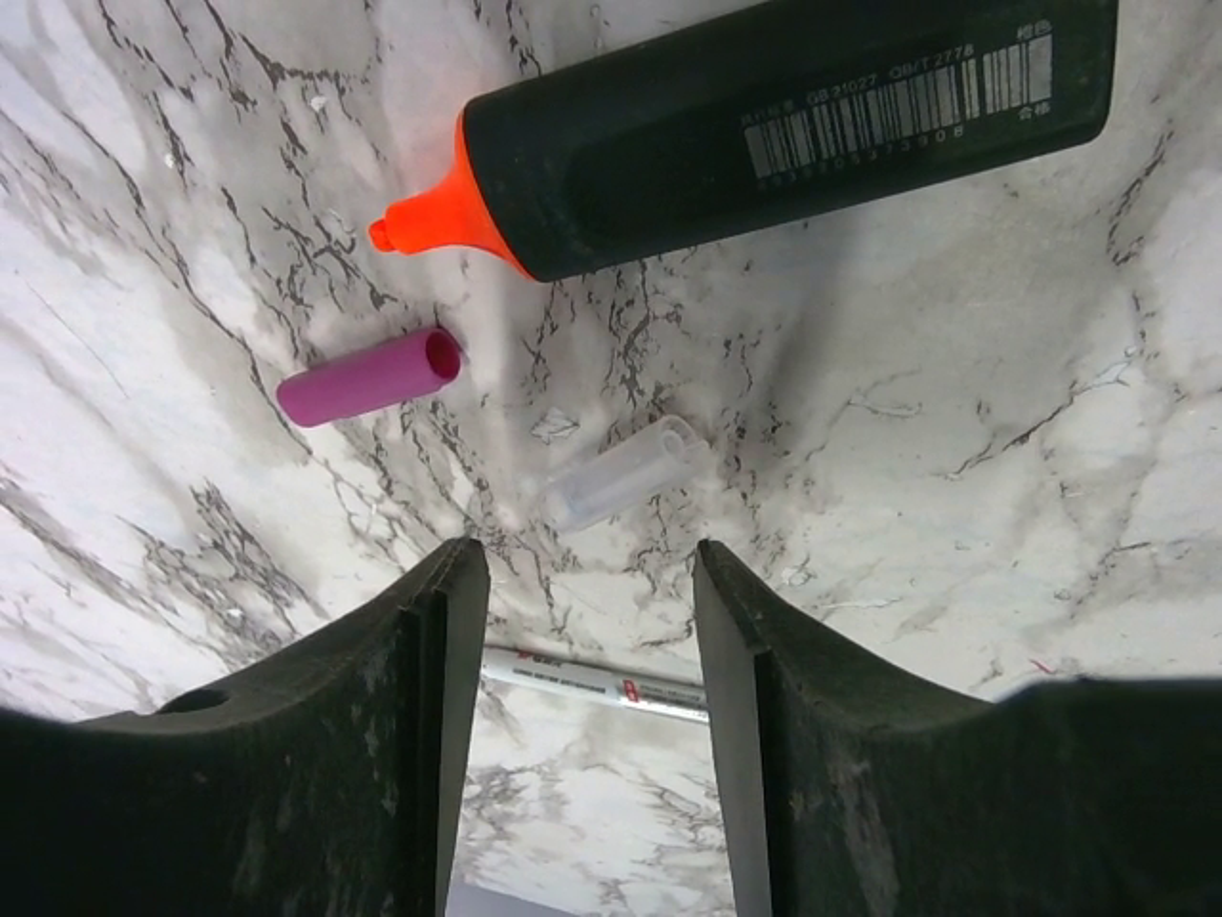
To grasp the magenta cap at column 409, row 367, the gripper must open about 11mm.
The distance between the lens and the magenta cap at column 409, row 367 is 140mm.
From the viewpoint of this photo, the orange cap at column 447, row 214 is 107mm away.
